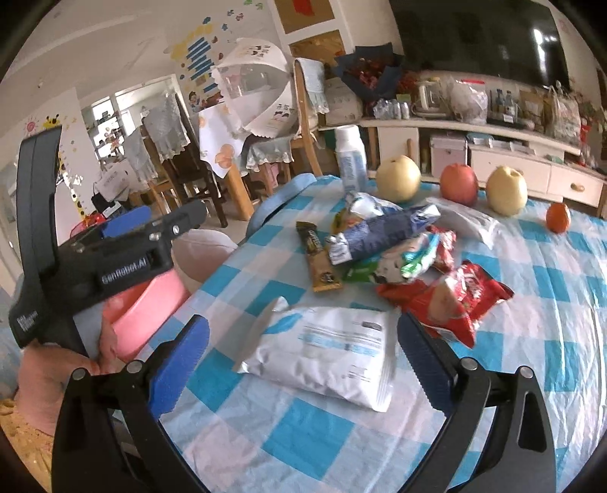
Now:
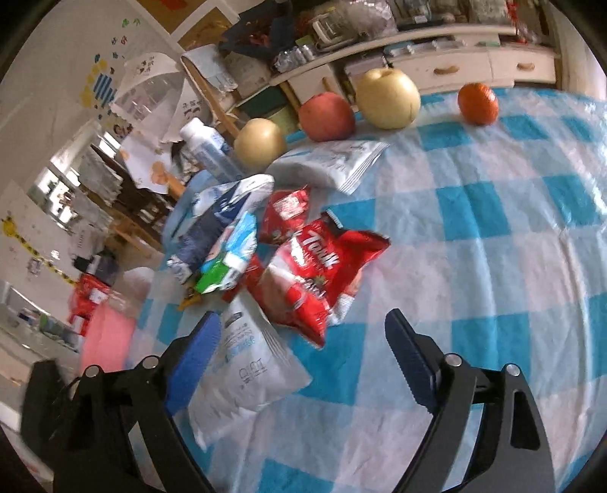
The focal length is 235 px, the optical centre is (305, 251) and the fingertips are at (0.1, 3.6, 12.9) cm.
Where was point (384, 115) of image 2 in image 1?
[504, 202]
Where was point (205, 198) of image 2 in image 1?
[367, 200]
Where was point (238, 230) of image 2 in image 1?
[432, 242]
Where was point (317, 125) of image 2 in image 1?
[459, 189]
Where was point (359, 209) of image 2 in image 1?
[488, 262]
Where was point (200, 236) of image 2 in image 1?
[378, 230]
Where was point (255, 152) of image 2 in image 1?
[402, 183]
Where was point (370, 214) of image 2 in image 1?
[496, 268]
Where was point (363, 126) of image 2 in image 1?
[480, 202]
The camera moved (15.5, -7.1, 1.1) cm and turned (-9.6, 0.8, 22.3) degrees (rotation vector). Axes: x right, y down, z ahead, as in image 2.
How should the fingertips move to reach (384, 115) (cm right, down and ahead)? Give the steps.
Same point in image 1: (504, 202)
Lens distortion: too large to triangulate
Estimated depth ≈ 22.7 cm
Right of the camera ≈ 9.2 cm
Down from the camera ≈ -15.8 cm
From the fingertips = (right, down, depth) − fingertips = (9.2, -15.8, 22.7) − (0.1, 3.6, 12.9) = (9.1, -19.4, 9.8) cm
Is that point where the fingertips would close? no
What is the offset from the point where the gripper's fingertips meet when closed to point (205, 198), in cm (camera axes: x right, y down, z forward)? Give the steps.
Same point in image 1: (367, 200)
Lens distortion: too large to triangulate
Estimated depth ≈ 26.1 cm
Right of the camera ≈ -12.1 cm
Down from the camera ≈ -6.4 cm
From the fingertips = (right, down, depth) − fingertips = (-12.1, -6.4, 26.1) − (0.1, 3.6, 12.9) = (-12.2, -10.0, 13.2) cm
Is that point where the fingertips would close? no
